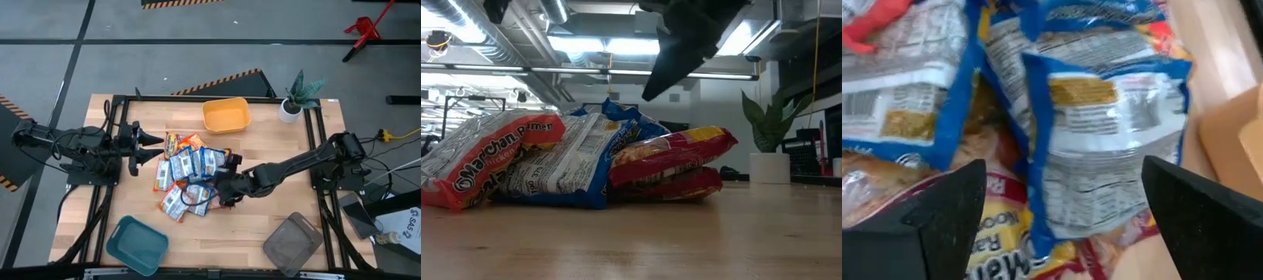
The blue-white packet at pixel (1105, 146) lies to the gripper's right.
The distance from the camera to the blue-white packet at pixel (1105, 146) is 0.138m.
